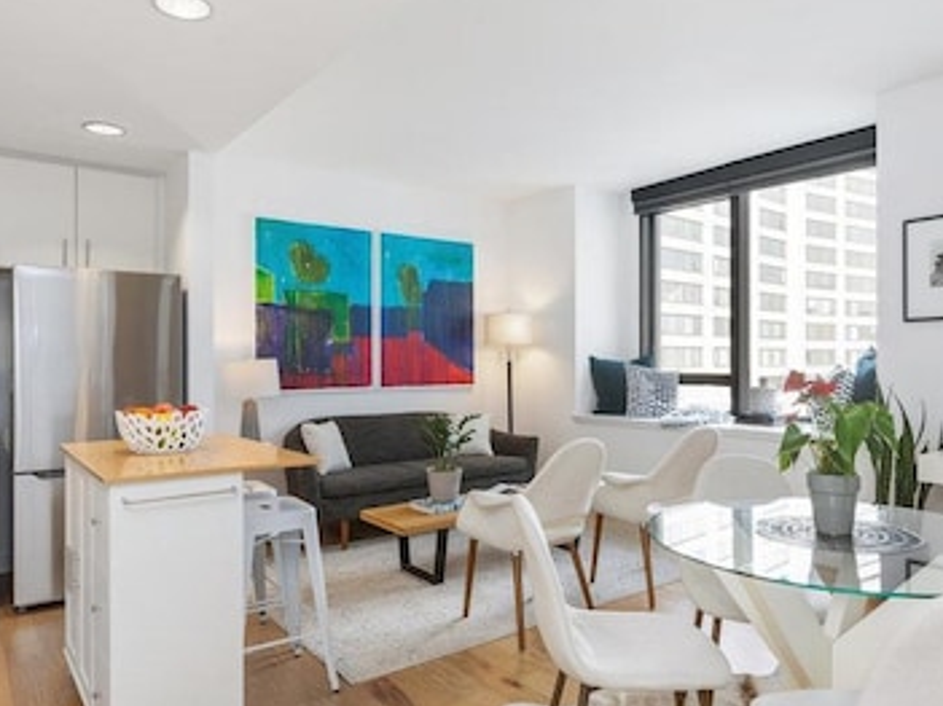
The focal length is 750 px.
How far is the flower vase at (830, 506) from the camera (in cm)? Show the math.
Opposite edges: (833, 473), (833, 541)
Actual size ≈ 18.3 cm
Size in the image = 541 - 473 = 68 px
Distance from the camera = focal length * actual size / size in the image = 750 * 18.3 / 68 = 201.8 cm
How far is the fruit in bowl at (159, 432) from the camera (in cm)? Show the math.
Opposite edges: (117, 433), (205, 425)
Actual size ≈ 28.3 cm
Size in the image = sqrt((205 - 117)^2 + (433 - 425)^2) = 88 px
Distance from the camera = focal length * actual size / size in the image = 750 * 28.3 / 88 = 241.2 cm
